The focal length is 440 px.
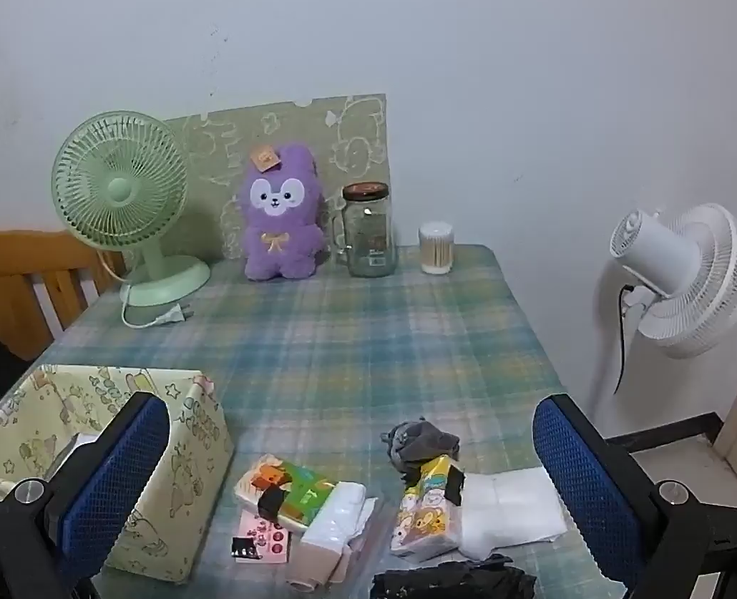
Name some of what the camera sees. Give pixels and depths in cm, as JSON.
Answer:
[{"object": "small pink packet", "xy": [262, 539], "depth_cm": 29.7}, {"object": "yellow cartoon tissue pack", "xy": [426, 510], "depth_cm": 28.1}, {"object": "grey rag", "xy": [418, 439], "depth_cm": 33.7}, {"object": "yellow-green cartoon fabric box", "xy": [180, 495], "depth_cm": 27.1}, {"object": "white folded cloth", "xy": [511, 510], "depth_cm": 28.8}, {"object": "beige tissue pack", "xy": [329, 536], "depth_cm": 27.2}]

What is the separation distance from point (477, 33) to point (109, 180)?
0.631 meters

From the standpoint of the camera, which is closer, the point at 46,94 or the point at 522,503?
the point at 522,503

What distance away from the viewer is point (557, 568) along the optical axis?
0.848 feet

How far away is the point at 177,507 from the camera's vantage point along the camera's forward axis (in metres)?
0.265

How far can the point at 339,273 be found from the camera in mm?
733

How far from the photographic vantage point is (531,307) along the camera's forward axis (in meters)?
0.871

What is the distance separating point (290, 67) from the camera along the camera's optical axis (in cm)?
65.8

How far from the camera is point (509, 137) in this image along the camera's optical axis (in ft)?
2.343

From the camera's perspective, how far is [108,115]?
50.0 centimetres

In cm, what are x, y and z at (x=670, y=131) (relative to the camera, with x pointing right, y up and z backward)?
(61.8, 32.6, -69.0)

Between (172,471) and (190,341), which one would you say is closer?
(172,471)

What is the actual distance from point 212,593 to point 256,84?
2.361 ft

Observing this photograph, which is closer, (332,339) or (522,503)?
(522,503)

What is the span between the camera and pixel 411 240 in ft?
2.640

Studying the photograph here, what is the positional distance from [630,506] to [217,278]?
75.5cm

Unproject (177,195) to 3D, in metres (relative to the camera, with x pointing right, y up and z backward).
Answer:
(-0.288, 0.154, -0.608)

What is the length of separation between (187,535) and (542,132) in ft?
2.562
